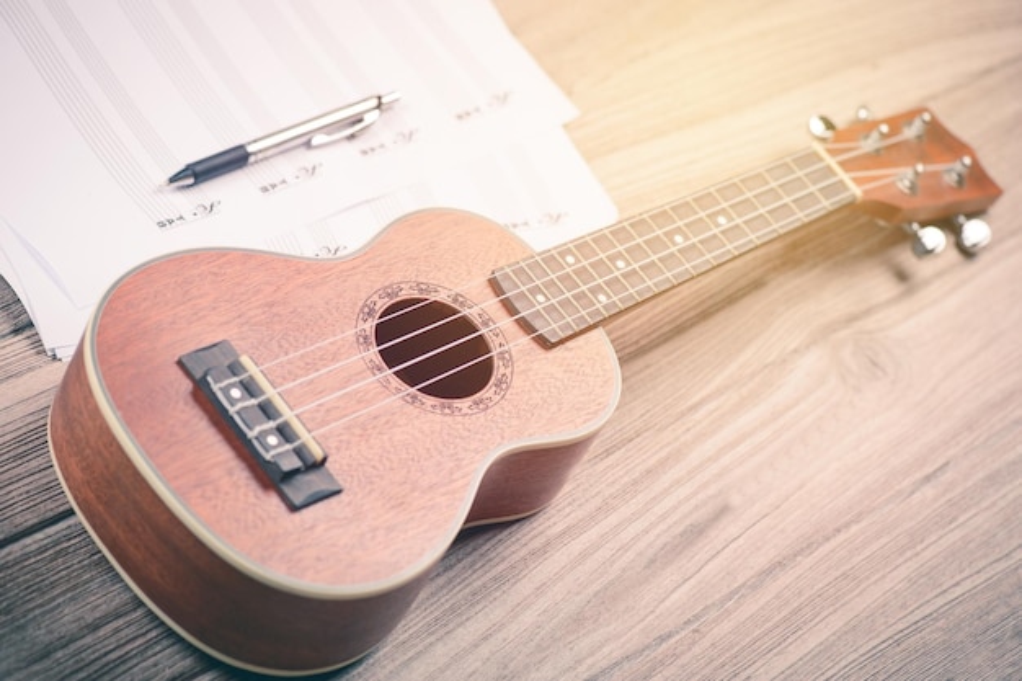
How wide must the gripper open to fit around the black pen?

The black pen: about 1.1 centimeters.

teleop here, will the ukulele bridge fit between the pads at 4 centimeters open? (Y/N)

Y

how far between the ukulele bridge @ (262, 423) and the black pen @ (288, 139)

My estimate is 19.6 centimeters.

